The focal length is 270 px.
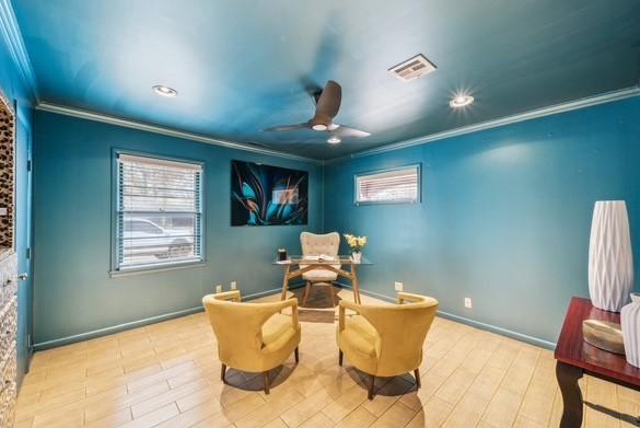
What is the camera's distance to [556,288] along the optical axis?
105 inches

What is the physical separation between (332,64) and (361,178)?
2668 mm

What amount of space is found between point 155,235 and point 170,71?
202 cm

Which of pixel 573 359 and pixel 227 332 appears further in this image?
pixel 227 332

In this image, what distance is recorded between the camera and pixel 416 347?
1.95 metres

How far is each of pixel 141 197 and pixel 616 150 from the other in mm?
4708

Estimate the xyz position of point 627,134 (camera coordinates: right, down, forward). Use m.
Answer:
(2.58, -0.67, 2.33)

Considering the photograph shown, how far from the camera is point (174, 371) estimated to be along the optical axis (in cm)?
228

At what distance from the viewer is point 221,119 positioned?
301 cm

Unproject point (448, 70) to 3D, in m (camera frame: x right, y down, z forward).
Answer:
(0.94, -1.06, 2.04)

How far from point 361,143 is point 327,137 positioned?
2.16ft

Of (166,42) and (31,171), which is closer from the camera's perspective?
(166,42)

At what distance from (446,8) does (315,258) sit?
2.93 m

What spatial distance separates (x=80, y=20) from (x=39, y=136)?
169 cm

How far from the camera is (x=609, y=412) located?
1859 mm

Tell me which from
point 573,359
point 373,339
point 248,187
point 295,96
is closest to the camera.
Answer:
point 573,359

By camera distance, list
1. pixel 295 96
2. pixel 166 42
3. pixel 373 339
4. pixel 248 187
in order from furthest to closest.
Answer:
pixel 248 187
pixel 295 96
pixel 373 339
pixel 166 42

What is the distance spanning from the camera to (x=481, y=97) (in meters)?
2.48

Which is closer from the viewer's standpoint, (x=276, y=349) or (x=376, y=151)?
(x=276, y=349)

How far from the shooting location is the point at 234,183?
3928mm

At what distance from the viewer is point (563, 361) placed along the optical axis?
48.8 inches

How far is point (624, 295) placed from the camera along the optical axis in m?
1.75

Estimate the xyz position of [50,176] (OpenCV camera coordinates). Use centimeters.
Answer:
(-260, -36, 259)
